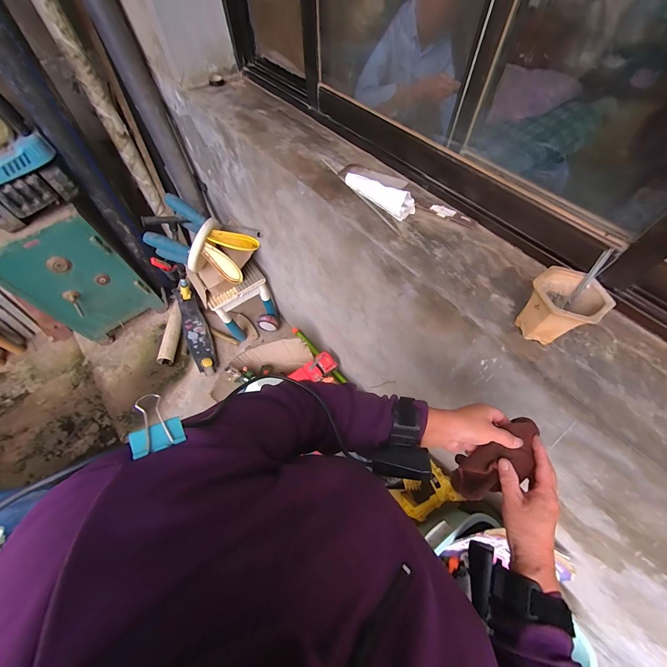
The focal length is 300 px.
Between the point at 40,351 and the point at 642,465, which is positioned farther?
the point at 40,351

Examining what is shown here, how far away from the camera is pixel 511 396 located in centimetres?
53.1

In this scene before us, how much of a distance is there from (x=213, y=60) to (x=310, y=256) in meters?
0.763

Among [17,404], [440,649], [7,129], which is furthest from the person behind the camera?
[17,404]

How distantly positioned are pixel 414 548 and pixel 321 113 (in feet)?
3.222

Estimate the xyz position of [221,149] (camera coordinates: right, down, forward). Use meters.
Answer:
(-0.384, -0.630, 1.011)

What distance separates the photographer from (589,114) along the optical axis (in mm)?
1917

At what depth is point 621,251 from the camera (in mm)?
460

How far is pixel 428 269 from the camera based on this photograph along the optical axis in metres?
0.562

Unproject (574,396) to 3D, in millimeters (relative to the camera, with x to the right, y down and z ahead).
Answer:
(353, 93, 433)

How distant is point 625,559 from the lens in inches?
20.68

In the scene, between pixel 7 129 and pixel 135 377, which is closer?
pixel 7 129

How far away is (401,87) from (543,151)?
3.709 feet

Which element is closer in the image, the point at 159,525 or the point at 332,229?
the point at 159,525

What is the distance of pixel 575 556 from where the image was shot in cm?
63.9

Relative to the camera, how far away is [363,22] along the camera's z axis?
1502mm

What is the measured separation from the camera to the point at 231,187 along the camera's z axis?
3.796 ft

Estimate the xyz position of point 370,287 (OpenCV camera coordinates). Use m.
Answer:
(0.089, -0.110, 0.709)

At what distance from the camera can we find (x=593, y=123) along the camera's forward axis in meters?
1.894

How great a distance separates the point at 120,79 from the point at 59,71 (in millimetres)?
270

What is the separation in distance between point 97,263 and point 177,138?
0.656 m

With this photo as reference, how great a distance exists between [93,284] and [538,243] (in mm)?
1708

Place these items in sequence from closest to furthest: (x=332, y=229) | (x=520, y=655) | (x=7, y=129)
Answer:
(x=520, y=655) → (x=332, y=229) → (x=7, y=129)
